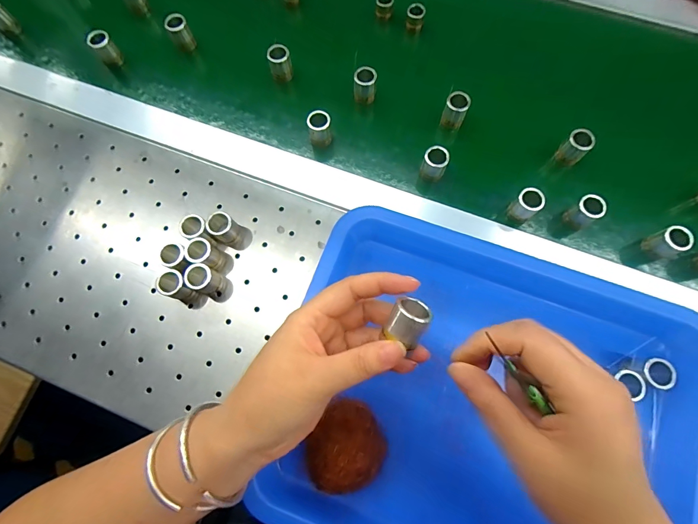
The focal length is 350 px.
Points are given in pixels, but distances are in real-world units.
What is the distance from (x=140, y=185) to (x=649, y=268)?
0.50 m

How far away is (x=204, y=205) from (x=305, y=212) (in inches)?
3.99

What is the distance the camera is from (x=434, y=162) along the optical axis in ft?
1.09

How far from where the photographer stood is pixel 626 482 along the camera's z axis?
15.0 centimetres

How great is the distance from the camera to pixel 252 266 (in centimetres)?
34.0

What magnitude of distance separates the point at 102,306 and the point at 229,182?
0.540 feet

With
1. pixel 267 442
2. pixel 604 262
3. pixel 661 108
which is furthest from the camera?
pixel 661 108

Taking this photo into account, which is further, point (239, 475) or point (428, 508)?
point (428, 508)

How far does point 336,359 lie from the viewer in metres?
0.20

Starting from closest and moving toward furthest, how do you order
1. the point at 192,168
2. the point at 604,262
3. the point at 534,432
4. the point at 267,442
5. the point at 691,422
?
the point at 534,432, the point at 267,442, the point at 691,422, the point at 604,262, the point at 192,168

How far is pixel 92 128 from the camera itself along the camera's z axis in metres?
0.37

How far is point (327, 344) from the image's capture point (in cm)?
22.9

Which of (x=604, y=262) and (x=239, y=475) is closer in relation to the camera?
(x=239, y=475)

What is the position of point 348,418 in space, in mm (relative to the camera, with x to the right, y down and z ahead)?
(0, 123, 278)

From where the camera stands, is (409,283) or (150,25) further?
(150,25)

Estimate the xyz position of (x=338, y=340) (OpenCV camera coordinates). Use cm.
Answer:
(-0.7, 5.2, 23.4)

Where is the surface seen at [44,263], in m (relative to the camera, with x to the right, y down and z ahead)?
(-0.291, 0.001, 0.338)

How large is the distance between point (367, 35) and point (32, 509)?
1.749 feet

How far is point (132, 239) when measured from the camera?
344mm

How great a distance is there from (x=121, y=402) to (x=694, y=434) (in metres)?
0.45

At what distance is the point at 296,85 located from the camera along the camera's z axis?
0.41m

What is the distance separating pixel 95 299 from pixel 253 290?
145 millimetres

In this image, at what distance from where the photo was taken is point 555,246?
339 millimetres
